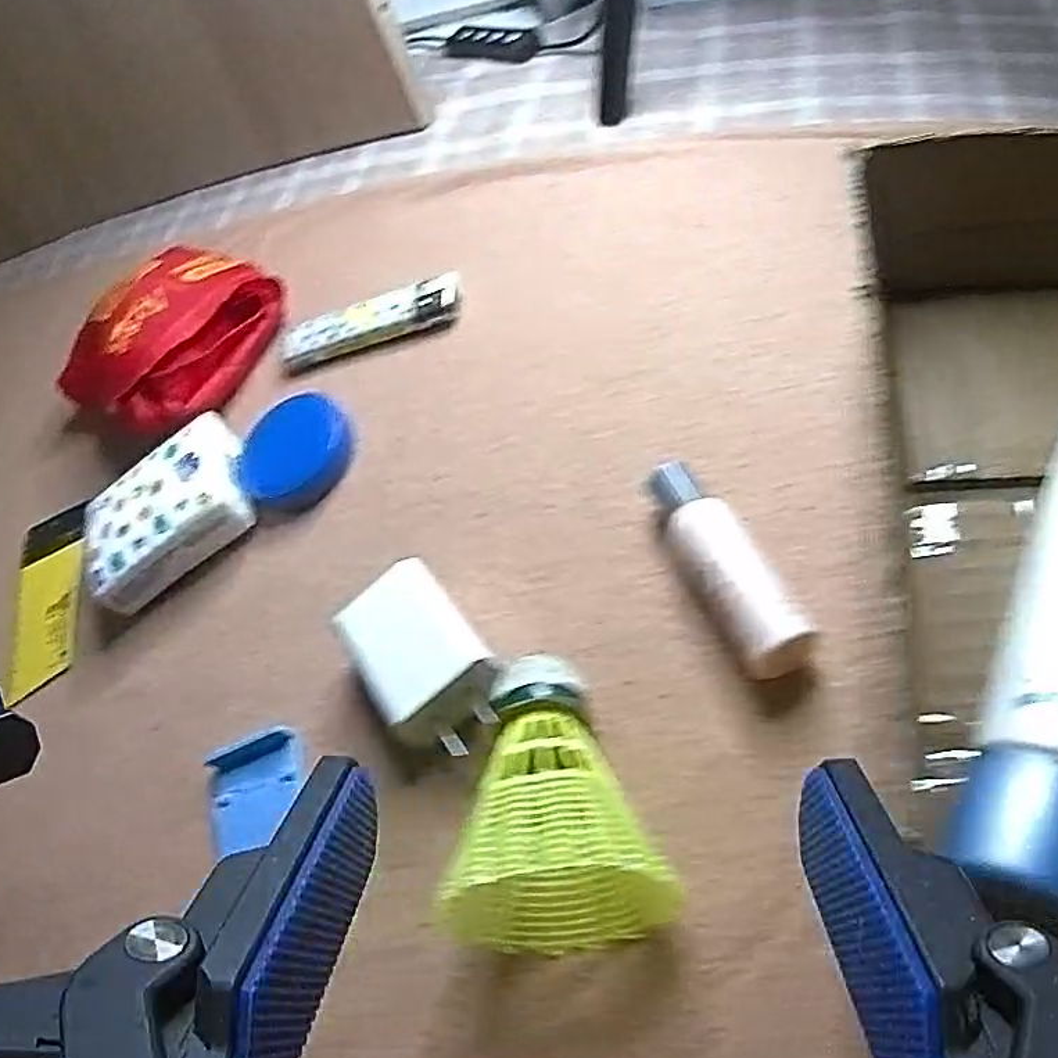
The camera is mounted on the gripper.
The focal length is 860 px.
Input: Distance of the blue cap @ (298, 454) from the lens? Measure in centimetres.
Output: Its depth is about 29.4 centimetres.
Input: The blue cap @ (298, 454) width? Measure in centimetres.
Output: It's about 4.6 centimetres across.
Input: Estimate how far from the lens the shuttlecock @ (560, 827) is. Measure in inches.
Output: 6.7 inches from the camera.
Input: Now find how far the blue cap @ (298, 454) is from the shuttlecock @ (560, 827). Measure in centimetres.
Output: The distance is about 18.2 centimetres.
